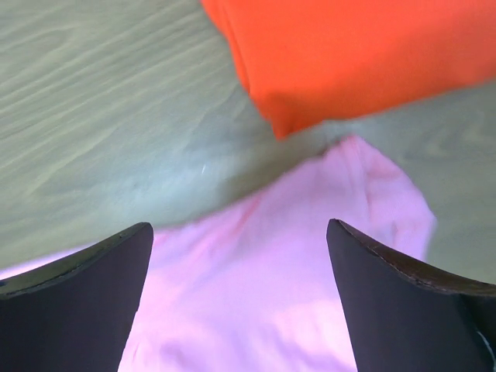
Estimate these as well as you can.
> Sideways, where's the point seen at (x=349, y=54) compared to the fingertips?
5.7 centimetres to the right
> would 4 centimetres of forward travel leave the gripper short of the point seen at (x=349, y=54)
Yes
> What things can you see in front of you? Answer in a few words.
Pink cloth, orange fabric-like item, grey wood-look surface
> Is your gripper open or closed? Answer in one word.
Open
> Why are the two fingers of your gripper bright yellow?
The gripper's fingers aren't yellow; they are black.
